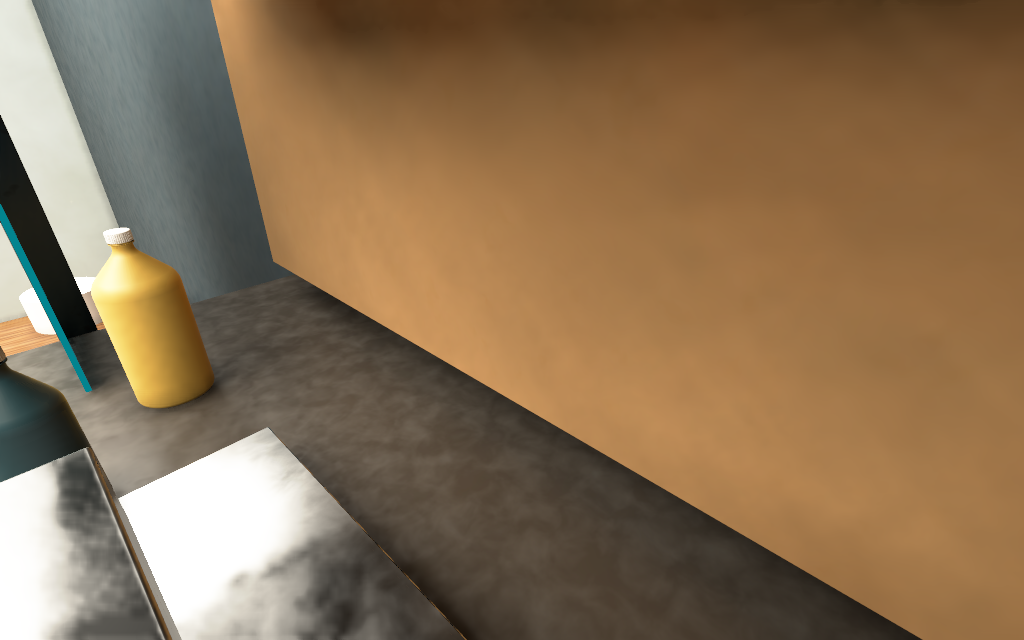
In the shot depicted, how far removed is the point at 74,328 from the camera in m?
1.103

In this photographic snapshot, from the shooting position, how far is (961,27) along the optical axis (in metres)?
0.290

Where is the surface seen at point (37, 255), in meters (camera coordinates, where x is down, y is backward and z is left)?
(-0.136, -1.018, 0.999)

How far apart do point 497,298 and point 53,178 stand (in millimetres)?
3726

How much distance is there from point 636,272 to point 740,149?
0.152 m

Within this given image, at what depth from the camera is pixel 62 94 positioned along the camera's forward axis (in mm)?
2889

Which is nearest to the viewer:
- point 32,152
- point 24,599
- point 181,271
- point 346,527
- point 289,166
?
point 24,599

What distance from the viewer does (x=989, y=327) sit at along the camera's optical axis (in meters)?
0.328

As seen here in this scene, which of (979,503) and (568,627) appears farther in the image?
(568,627)

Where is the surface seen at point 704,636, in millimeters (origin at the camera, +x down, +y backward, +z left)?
(333, -509, -203)

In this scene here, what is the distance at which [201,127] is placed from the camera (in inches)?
58.85

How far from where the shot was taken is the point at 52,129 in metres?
2.906

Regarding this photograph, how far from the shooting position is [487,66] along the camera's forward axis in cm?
54.6

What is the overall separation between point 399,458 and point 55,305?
3.053 ft

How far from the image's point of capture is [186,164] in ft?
5.687

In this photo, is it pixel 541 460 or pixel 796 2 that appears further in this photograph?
pixel 541 460

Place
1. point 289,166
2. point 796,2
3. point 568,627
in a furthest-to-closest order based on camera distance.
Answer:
point 289,166, point 568,627, point 796,2

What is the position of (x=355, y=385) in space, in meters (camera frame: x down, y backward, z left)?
(0.122, -0.900, 0.291)

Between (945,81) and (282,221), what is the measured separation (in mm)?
1131

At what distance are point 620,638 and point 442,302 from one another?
50.0 centimetres

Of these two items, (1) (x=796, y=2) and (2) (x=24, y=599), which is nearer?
(2) (x=24, y=599)

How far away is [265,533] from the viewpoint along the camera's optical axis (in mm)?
547

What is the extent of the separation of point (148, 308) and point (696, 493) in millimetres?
834
